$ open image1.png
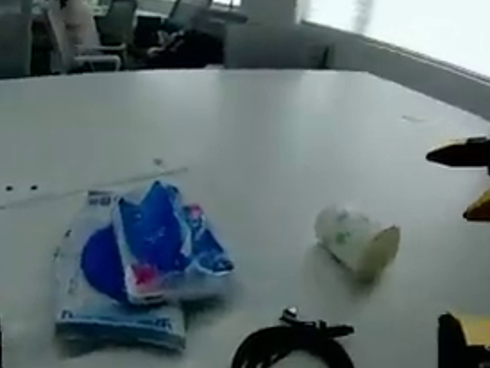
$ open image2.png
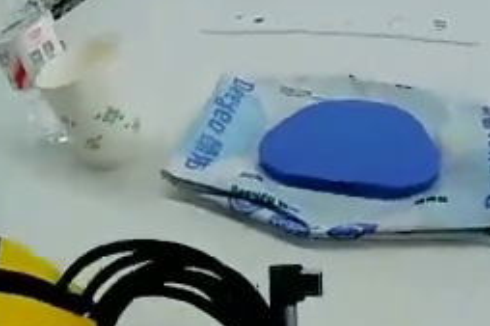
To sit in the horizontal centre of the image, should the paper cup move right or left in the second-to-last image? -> left
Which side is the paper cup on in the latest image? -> left
